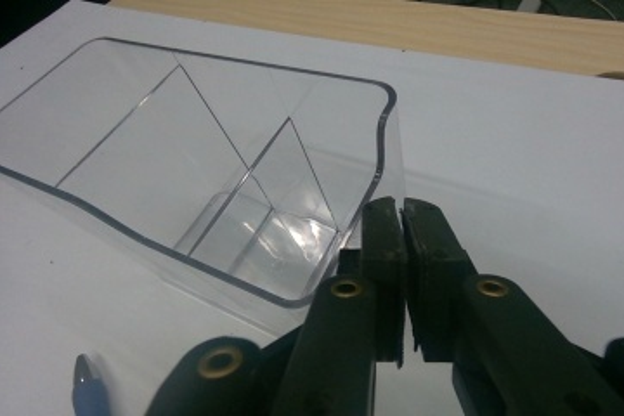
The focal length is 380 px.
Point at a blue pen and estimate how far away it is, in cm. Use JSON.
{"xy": [94, 392], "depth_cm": 16.9}
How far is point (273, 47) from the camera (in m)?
0.30
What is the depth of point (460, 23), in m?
0.32
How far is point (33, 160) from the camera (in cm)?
13.3
